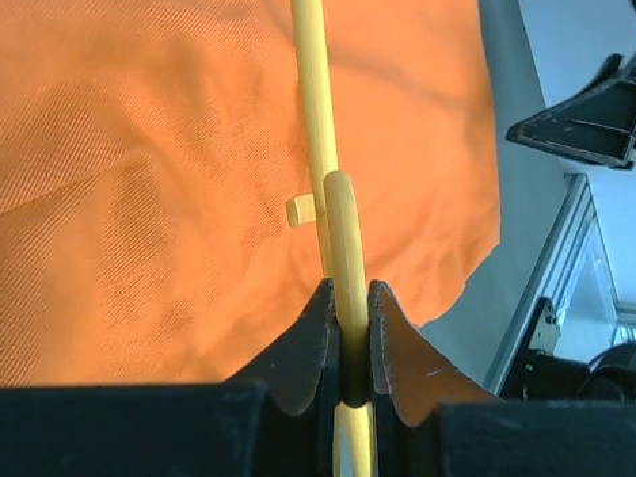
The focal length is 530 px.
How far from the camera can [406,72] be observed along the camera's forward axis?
360 millimetres

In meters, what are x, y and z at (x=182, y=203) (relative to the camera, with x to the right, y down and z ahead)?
(-0.058, -0.015, 0.232)

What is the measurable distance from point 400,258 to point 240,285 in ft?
0.480

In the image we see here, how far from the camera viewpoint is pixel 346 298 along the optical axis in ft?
0.372

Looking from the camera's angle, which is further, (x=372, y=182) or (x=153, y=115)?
(x=372, y=182)

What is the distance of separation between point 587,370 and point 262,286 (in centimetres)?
42.0

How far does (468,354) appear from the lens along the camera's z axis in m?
0.504

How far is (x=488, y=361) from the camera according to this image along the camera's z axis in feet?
1.768

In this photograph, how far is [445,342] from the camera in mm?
471

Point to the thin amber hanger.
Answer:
(309, 63)

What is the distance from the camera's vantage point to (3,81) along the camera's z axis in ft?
0.592

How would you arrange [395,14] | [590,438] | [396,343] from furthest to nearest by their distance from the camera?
[395,14] > [396,343] > [590,438]

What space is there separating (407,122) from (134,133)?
20.5 cm

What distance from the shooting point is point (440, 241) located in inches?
16.33

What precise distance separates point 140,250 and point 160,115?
56 millimetres

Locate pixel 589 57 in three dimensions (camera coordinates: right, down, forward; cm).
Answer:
(31.9, -21.3, 59.6)

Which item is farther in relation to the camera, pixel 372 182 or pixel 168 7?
pixel 372 182

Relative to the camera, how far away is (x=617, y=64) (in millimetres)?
435
